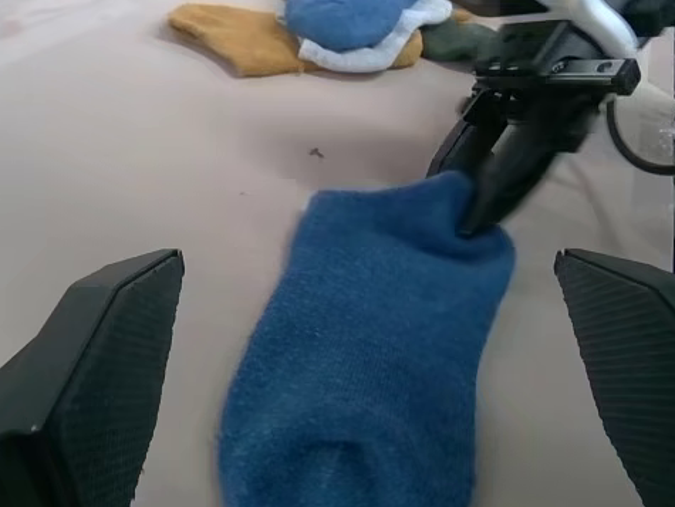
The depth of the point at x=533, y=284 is 9.2 inches.
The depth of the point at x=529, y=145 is 9.1 inches.
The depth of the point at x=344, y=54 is 13.5 inches.
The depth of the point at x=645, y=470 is 3.1 inches.
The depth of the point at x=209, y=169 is 9.9 inches.
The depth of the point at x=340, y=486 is 5.9 inches.
